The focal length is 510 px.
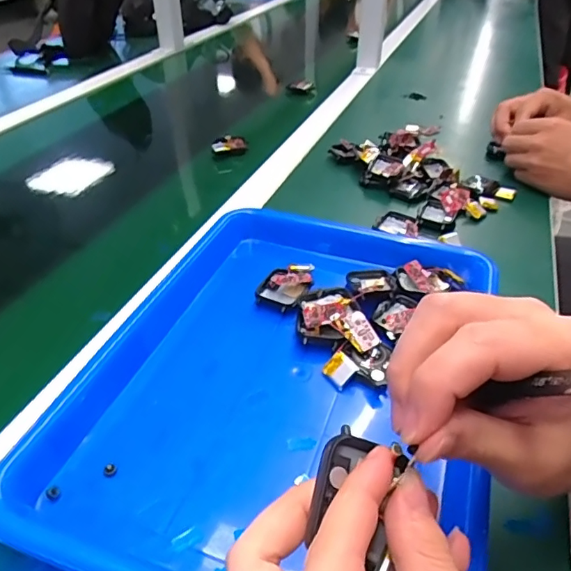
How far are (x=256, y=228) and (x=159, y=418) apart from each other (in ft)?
0.71

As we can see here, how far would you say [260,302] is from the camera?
407 millimetres

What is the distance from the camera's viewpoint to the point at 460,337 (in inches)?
7.07

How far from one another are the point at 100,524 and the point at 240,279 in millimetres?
227

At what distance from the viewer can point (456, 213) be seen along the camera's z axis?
1.720ft

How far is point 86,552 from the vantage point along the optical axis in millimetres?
241

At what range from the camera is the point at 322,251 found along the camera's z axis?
0.47m

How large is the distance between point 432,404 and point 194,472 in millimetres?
178

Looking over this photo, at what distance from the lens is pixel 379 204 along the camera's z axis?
572 millimetres

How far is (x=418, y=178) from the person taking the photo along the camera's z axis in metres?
0.58

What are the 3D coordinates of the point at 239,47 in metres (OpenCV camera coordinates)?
(-0.183, -0.953, 2.035)

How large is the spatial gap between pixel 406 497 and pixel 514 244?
1.301 ft

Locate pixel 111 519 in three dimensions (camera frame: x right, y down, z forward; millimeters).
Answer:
(-93, 125, 273)

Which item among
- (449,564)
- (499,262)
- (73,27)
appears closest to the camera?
(449,564)

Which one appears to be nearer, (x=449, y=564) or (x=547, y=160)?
(x=449, y=564)

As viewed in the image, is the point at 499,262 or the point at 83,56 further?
the point at 83,56

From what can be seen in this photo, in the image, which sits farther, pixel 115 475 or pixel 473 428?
pixel 115 475

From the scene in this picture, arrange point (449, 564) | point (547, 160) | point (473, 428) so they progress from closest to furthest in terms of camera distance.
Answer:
point (449, 564), point (473, 428), point (547, 160)

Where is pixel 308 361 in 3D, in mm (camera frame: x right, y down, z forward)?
(16, 54, 364)

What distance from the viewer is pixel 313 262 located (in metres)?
0.47

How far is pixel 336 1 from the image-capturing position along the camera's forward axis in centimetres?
257.1

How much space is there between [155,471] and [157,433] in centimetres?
2.6
